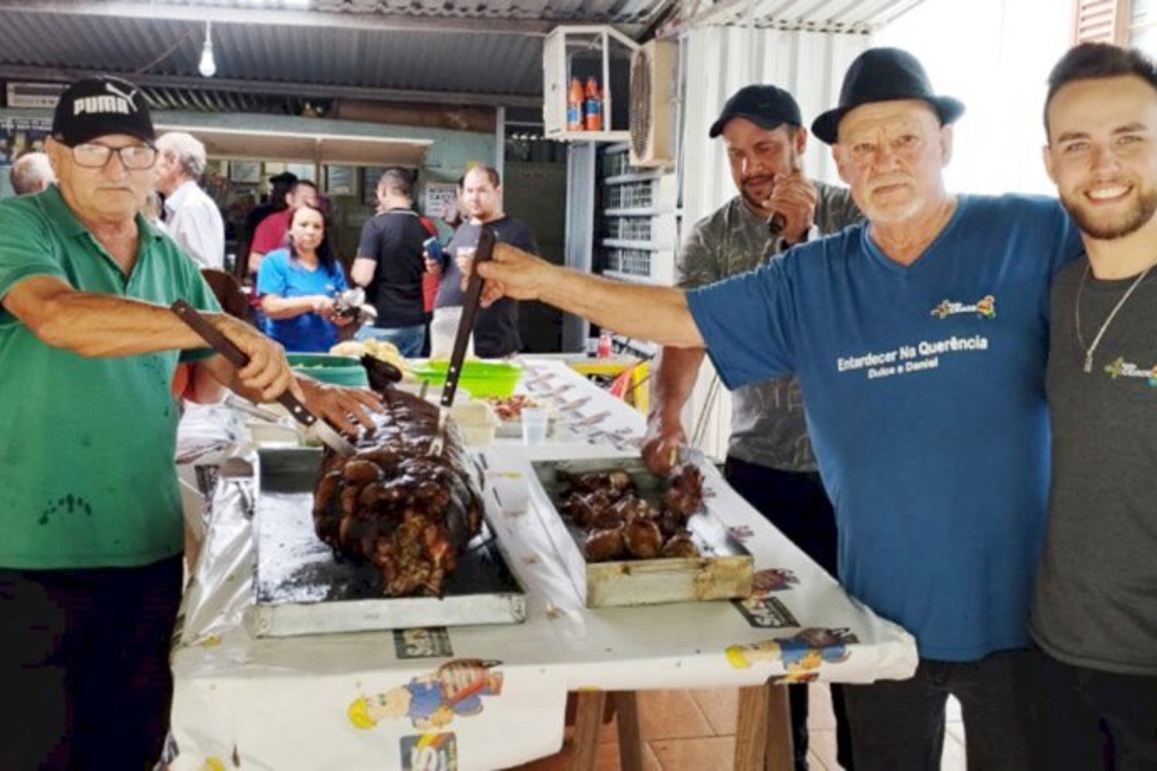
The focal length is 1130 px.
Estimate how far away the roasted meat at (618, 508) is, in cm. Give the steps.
Edges: (556, 508), (701, 502)
Real size ≈ 29.8 cm
Apparent size = √((701 - 556)² + (508 - 502)²) = 145 px
Distance from the camera = focal length × real size / apparent size = 1130 × 29.8 / 145 = 232.2 cm
